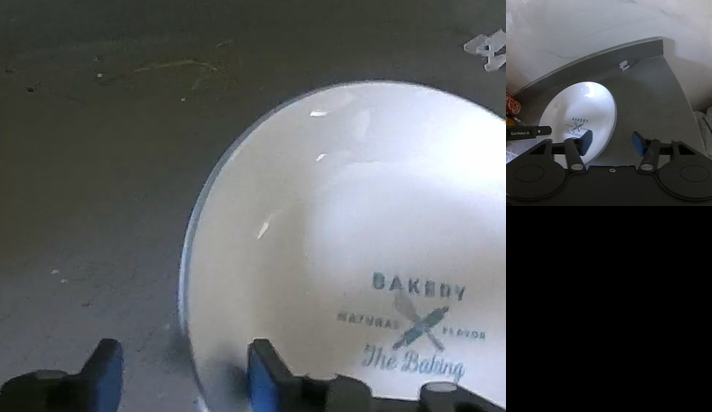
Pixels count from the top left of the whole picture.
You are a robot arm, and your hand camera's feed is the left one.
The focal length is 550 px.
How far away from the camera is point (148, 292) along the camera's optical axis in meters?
0.189

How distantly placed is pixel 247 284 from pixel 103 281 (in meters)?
0.052

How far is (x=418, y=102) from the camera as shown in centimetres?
21.4

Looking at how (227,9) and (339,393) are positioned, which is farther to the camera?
(227,9)

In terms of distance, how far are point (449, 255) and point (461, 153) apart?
43mm

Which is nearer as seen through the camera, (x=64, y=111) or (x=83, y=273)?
(x=83, y=273)

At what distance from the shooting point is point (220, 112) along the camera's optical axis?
23.1 cm

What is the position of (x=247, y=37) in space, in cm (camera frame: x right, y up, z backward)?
(-0.2, 8.0, -25.2)

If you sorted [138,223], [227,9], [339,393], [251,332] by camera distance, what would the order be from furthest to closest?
[227,9] → [138,223] → [251,332] → [339,393]

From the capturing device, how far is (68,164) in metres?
0.207

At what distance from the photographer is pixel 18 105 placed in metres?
0.215

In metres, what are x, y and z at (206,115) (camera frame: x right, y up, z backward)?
(-0.019, 0.039, -0.230)

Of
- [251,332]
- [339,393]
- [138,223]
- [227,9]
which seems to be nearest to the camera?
[339,393]

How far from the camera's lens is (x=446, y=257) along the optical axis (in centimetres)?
21.2

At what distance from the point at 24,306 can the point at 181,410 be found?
0.218 ft

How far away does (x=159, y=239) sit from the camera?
0.199 m

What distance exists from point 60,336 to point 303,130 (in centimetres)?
11.4

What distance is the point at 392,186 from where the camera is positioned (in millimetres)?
218

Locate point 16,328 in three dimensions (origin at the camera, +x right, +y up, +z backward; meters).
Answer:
(-0.081, -0.043, -0.174)

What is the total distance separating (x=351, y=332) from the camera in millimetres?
192

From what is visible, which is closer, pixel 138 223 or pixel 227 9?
pixel 138 223

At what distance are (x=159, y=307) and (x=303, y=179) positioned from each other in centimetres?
7.1

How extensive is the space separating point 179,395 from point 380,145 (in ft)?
0.403
